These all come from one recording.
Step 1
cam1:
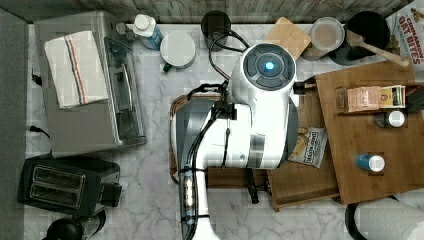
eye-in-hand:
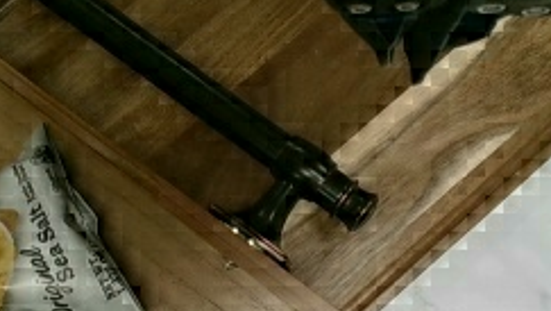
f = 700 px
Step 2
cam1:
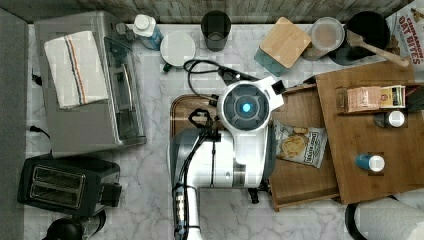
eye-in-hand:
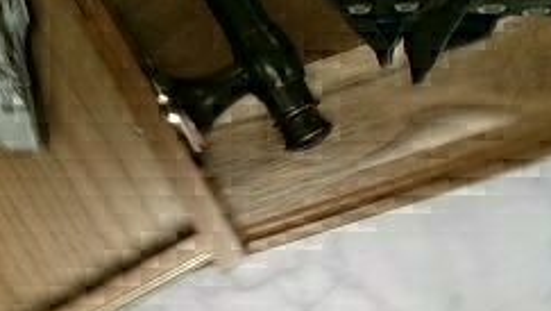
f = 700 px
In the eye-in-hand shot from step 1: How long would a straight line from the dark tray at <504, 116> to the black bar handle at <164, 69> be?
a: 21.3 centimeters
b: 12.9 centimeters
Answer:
a: 21.3 centimeters
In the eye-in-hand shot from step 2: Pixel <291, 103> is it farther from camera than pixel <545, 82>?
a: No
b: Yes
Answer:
a: No
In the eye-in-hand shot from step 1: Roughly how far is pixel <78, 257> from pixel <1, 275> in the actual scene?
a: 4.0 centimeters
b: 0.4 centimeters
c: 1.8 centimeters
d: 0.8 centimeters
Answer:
a: 4.0 centimeters
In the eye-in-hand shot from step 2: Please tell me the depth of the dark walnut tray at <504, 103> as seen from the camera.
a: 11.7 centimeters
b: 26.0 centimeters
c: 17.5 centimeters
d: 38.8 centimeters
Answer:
d: 38.8 centimeters
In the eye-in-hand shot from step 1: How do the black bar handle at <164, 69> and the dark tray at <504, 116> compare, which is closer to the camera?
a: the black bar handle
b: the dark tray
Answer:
a: the black bar handle
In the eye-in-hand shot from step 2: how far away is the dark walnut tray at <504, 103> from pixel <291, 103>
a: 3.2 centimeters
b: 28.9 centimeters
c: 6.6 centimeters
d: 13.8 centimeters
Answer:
d: 13.8 centimeters
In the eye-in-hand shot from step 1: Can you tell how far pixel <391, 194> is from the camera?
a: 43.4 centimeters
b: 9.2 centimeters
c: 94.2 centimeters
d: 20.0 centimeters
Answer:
a: 43.4 centimeters
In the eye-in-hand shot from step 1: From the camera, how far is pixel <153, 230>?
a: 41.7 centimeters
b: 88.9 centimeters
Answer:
a: 41.7 centimeters
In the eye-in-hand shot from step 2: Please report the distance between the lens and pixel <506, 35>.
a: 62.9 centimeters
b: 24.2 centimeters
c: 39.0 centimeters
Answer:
c: 39.0 centimeters
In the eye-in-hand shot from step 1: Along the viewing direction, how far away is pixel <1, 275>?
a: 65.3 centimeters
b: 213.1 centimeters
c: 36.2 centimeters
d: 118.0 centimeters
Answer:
c: 36.2 centimeters
